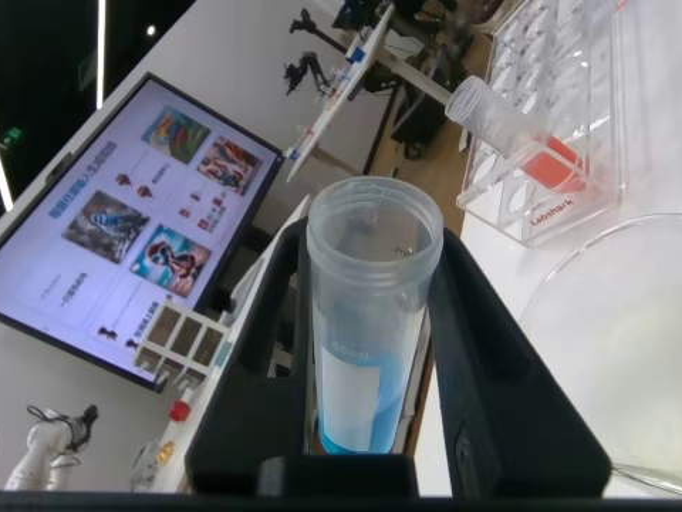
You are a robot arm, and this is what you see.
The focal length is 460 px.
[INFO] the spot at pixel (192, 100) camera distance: 130.4 in
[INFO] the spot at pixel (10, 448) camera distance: 95.9 in
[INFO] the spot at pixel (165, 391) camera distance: 112.8 in
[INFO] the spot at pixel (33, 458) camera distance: 45.5 in
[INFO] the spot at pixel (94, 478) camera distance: 101.3 in
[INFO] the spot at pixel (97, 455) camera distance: 102.8 in
